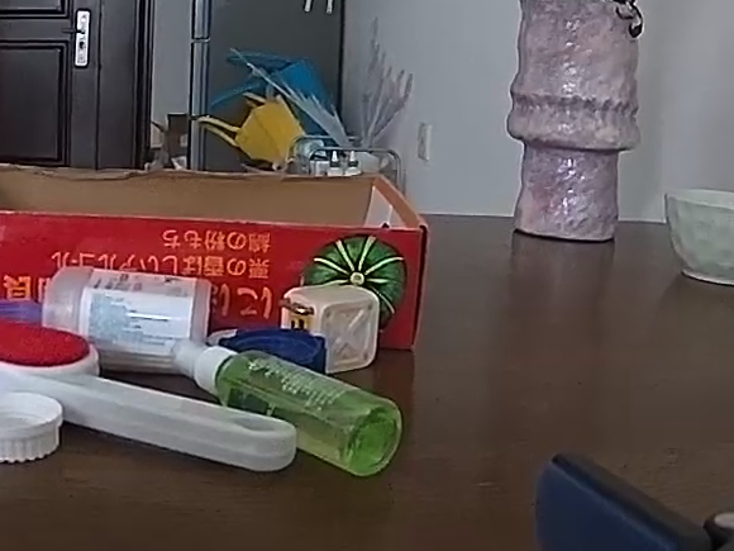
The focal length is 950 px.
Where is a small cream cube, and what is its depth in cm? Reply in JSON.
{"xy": [333, 326], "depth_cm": 47.4}
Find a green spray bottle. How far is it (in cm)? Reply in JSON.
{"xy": [308, 411], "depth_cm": 36.6}
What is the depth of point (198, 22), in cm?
341.0
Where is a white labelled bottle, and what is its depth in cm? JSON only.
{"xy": [130, 319], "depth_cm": 45.2}
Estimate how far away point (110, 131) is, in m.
5.111
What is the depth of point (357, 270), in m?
0.513
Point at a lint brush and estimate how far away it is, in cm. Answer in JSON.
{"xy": [29, 357], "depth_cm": 40.5}
